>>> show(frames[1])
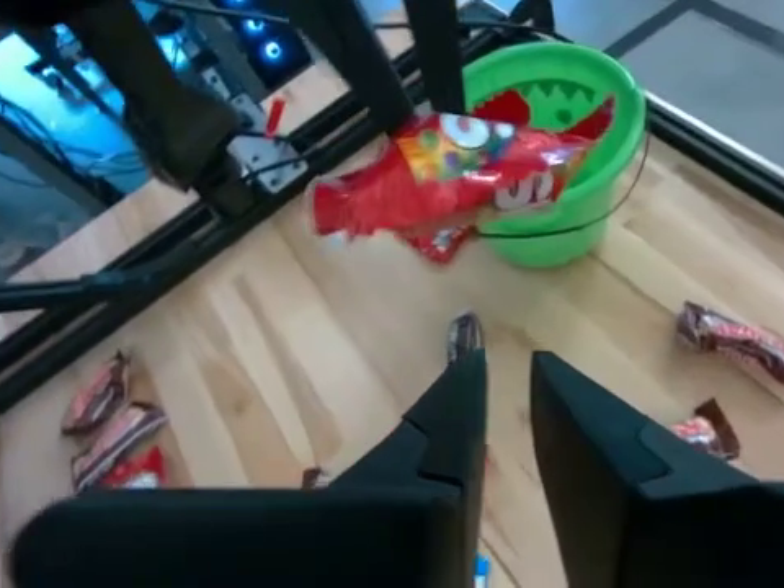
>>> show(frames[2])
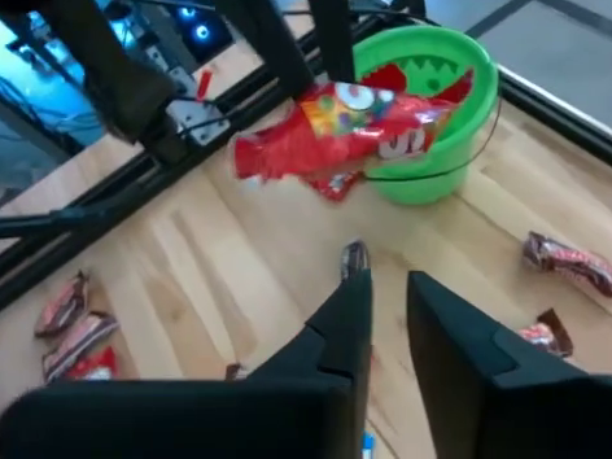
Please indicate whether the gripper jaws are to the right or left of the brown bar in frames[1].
Left.
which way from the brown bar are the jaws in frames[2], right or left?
Left.
